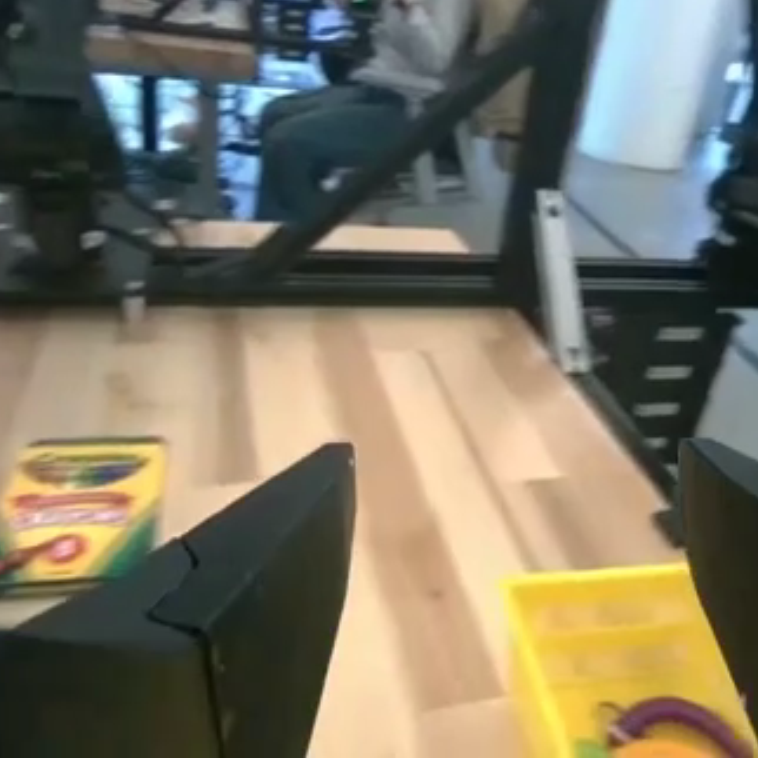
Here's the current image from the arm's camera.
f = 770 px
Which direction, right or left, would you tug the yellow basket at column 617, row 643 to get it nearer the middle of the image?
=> left
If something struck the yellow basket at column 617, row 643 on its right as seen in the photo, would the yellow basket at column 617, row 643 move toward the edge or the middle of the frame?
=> the middle
